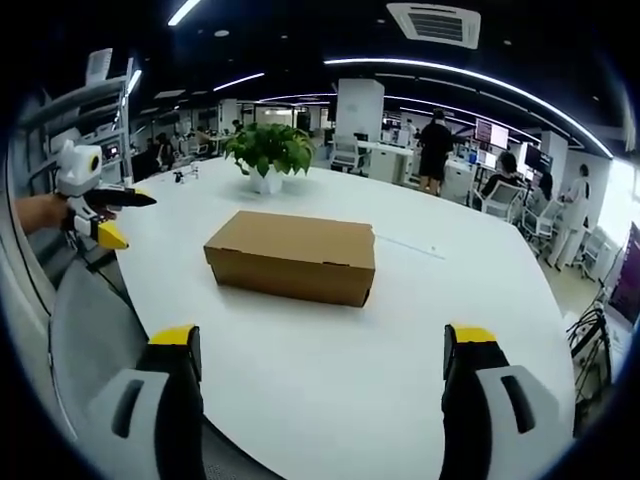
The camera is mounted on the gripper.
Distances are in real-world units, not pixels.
> For the log: distance between pixel x=393, y=160 and pixel x=489, y=257? No need to be exact.
Roughly 279 cm.
> What depth would a depth sensor at the camera report for pixel x=291, y=145? No need to be exact.
Roughly 71 cm.
> Estimate the distance between the camera and pixel x=393, y=160. No need to be exact.
Roughly 293 cm.
> Which one is deeper in the image, pixel x=317, y=120 or pixel x=416, y=310?
Pixel x=317, y=120.
> Pick the farther one: pixel x=373, y=165 or pixel x=489, y=257.
Pixel x=373, y=165.
> From the camera, how far is pixel x=271, y=96? No need to be exact.
Roughly 540 cm.
